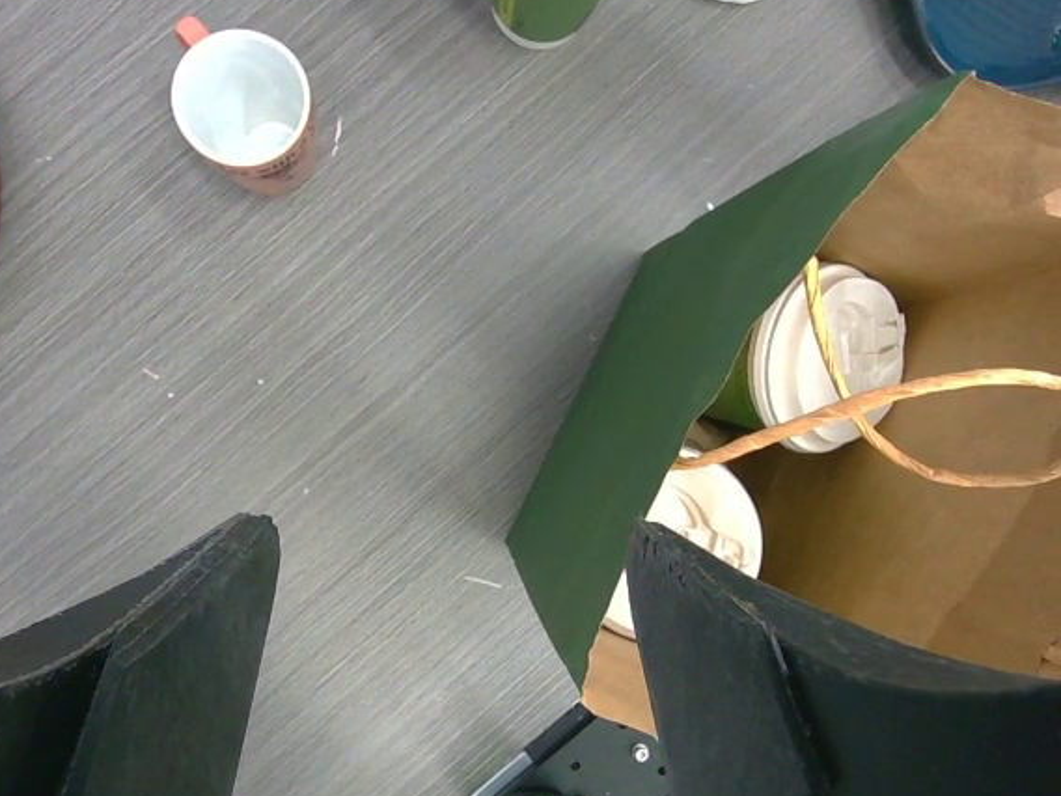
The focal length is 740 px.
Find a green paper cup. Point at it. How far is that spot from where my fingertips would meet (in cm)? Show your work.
Where the fingertips would meet: pixel (449, 528), depth ≈ 14.9 cm
Green paper cup: pixel (536, 15), depth ≈ 41.3 cm
Forward = object depth − fingertip depth = 41.3 − 14.9 = 26.4 cm
Right of the fingertips ≈ 4.3 cm
Down from the fingertips ≈ -25.9 cm
Distance = √(forward² + right² + down²) = √(26.4² + 4.3² + (-25.9)²) = 37.2 cm
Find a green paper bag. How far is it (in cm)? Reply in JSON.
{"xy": [935, 196], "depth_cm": 25.7}
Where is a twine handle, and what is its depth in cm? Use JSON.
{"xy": [851, 407], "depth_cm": 19.6}
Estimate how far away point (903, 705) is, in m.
0.06
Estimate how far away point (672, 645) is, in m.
0.12
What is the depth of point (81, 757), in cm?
7.2
